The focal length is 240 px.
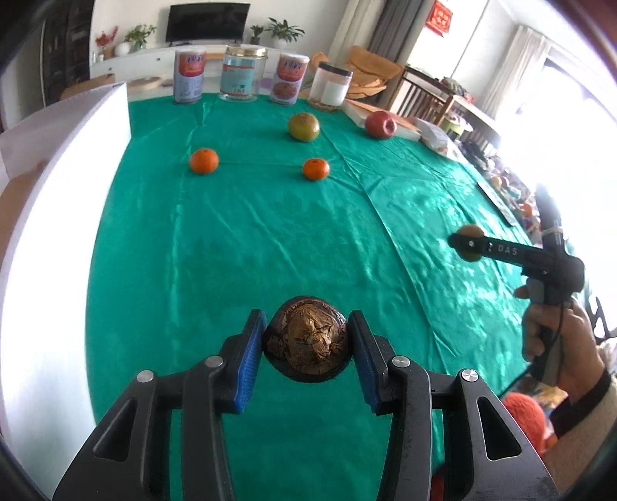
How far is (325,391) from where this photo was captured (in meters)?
0.160

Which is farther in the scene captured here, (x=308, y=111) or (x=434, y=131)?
(x=434, y=131)

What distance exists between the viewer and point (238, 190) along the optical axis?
257 mm

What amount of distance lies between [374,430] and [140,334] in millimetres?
199

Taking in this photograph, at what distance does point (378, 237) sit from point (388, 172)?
6.89 inches

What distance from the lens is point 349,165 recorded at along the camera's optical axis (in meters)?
0.356

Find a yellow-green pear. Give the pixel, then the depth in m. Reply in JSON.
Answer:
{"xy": [304, 126], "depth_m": 0.334}

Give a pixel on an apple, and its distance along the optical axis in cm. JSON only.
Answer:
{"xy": [381, 124], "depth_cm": 42.3}

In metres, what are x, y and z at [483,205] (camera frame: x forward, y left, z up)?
(0.469, -0.448, 0.125)

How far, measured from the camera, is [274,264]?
0.214m

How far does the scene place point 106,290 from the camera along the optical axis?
0.149m

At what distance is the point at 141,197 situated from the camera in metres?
0.213

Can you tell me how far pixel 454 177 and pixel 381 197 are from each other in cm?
33.4

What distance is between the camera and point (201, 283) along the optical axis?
18.4 cm

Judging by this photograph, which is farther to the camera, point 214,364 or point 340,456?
point 340,456

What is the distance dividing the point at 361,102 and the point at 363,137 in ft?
7.548

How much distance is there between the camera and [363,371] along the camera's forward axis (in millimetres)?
83

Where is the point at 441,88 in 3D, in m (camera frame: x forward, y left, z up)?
(1.491, -1.217, 1.496)

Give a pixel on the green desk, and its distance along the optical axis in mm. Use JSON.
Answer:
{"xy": [269, 239], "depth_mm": 229}

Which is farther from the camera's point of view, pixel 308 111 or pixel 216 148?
pixel 308 111
